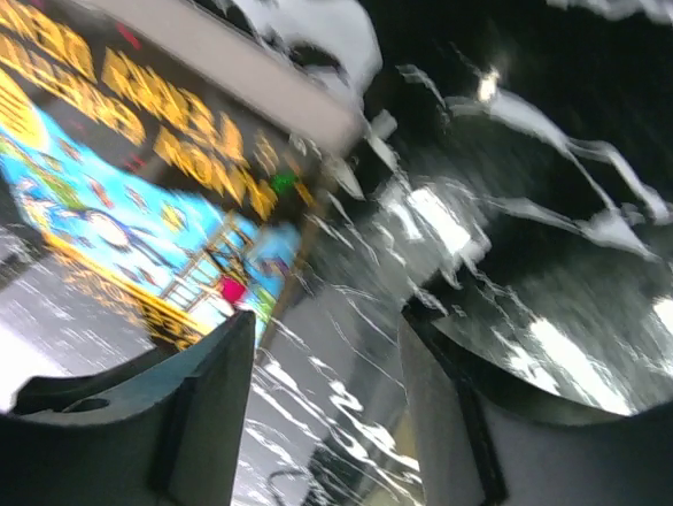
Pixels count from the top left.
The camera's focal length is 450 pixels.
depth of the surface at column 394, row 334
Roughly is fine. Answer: 16 centimetres
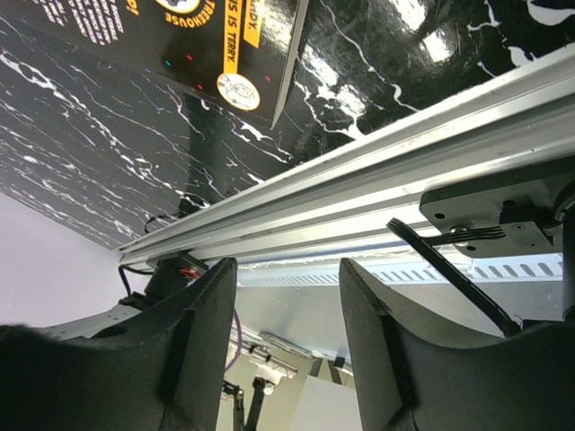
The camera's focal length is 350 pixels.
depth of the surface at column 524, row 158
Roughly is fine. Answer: 17 centimetres
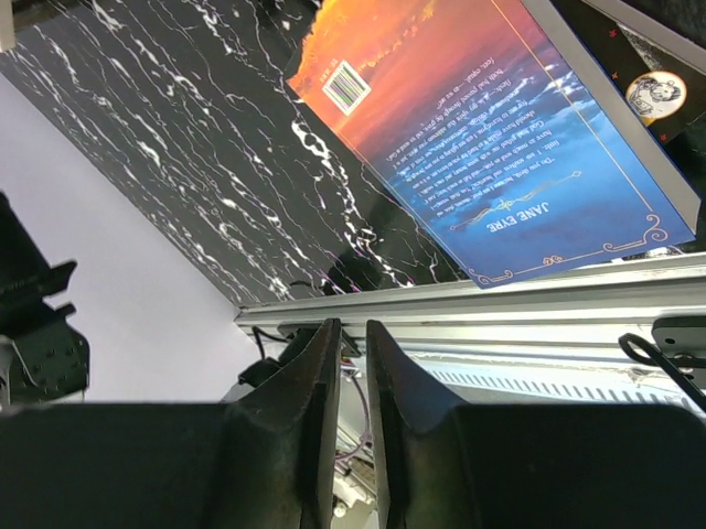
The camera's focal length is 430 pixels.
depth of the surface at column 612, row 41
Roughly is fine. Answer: 19 centimetres
